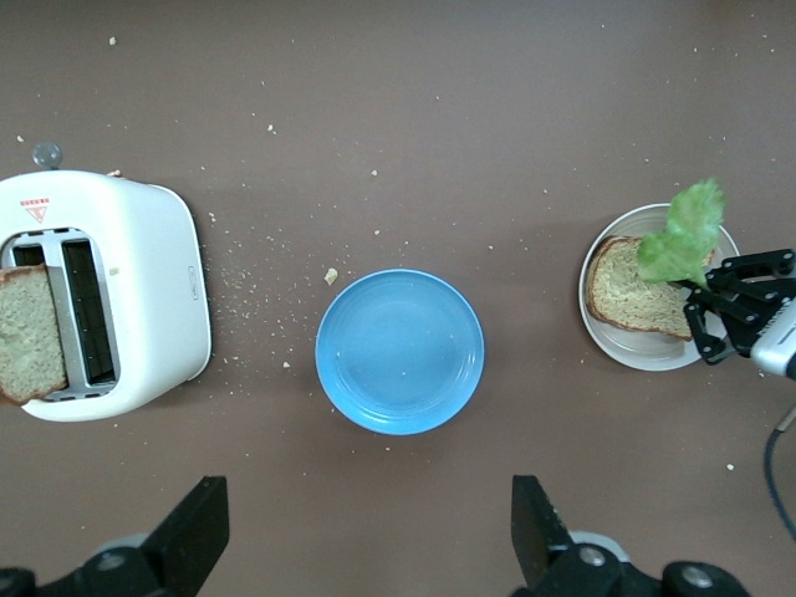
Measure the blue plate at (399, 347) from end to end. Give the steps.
Real span ≈ 19.9 cm
Opposite edges: (316, 352), (484, 352)
Span in the image = 484 - 316 = 168 px
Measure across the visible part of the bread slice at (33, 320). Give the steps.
Real span ≈ 10.9 cm
Opposite edges: (33, 266), (33, 398)
Span in the image = 398 - 266 = 132 px
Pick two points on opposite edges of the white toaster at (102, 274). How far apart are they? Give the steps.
Real span ≈ 21.2 cm
Opposite edges: (86, 172), (124, 411)
Span in the image = sqrt((124 - 86)^2 + (411 - 172)^2) = 242 px
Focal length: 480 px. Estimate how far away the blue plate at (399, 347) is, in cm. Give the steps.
Distance from the camera = focal length * real span / span in the image = 480 * 19.9 / 168 = 56.9 cm
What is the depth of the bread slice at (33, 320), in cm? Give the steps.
Distance from the camera = focal length * real span / span in the image = 480 * 10.9 / 132 = 39.6 cm
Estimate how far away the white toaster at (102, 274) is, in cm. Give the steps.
Distance from the camera = focal length * real span / span in the image = 480 * 21.2 / 242 = 42.0 cm
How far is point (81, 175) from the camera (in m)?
0.409
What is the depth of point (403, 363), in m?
0.587
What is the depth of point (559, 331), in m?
0.591
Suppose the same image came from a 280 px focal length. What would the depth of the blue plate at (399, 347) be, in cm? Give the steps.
Distance from the camera = focal length * real span / span in the image = 280 * 19.9 / 168 = 33.2 cm
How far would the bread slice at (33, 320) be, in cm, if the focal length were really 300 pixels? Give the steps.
Distance from the camera = focal length * real span / span in the image = 300 * 10.9 / 132 = 24.8 cm
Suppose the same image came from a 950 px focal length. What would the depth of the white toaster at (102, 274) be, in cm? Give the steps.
Distance from the camera = focal length * real span / span in the image = 950 * 21.2 / 242 = 83.2 cm
